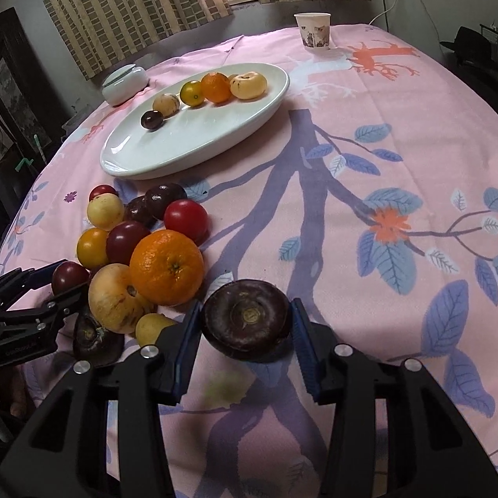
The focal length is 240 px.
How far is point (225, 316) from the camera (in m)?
0.11
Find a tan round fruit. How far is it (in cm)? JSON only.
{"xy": [116, 306], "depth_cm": 12.5}
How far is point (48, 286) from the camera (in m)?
0.20
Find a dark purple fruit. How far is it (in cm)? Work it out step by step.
Position in the image: (245, 316)
Edge pixels: (203, 319), (286, 319)
Span in the image = 286 − 203 = 83 px
Physical span ≈ 3.9 cm
Depth = focal length × physical span ÷ span in the image = 240 × 3.9 ÷ 83 = 11.3 cm
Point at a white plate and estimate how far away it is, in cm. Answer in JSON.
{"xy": [192, 136], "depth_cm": 25.4}
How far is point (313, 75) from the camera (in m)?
0.28
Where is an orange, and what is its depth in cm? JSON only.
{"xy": [167, 268], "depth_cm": 12.7}
